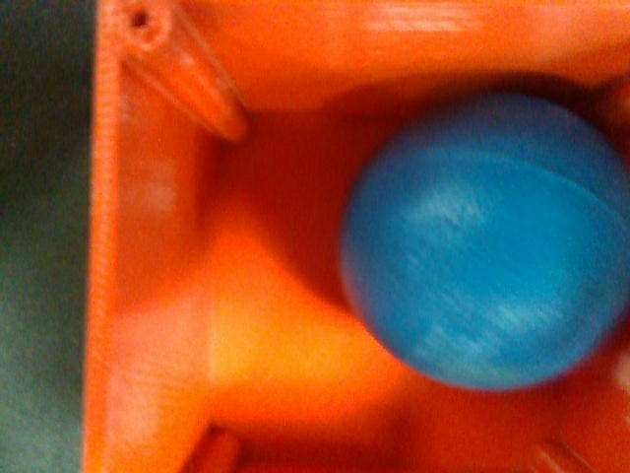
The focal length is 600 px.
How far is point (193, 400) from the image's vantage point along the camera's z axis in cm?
14.2

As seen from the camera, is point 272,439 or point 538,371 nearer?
point 538,371

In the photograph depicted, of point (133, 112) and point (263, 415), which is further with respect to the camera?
point (263, 415)

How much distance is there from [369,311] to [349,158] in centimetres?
5.2

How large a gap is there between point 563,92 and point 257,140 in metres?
0.076

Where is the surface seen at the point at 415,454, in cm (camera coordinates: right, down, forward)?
(2.7, 5.8, 16.1)

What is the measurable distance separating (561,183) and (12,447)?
0.510 ft

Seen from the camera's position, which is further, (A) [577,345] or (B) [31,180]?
(B) [31,180]

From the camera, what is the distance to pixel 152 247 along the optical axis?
0.103 m

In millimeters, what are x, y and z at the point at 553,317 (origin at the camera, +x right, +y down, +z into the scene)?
(42, 14, 108)

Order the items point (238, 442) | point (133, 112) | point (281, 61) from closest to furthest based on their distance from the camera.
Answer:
point (133, 112), point (281, 61), point (238, 442)

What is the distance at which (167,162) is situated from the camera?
0.110m

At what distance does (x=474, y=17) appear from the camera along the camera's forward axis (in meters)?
0.091

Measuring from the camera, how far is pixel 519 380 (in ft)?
0.378

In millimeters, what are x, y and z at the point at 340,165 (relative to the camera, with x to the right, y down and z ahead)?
(6, -19, 160)

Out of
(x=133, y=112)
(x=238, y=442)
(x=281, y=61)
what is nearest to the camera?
(x=133, y=112)

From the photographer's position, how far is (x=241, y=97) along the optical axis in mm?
138

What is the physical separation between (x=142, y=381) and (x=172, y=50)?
54 mm

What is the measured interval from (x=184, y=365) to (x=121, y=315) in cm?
4.5

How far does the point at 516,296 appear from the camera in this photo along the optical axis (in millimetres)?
107

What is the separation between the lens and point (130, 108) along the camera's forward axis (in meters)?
0.089

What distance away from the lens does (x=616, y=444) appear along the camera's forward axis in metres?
0.135

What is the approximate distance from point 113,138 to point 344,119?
0.279 ft
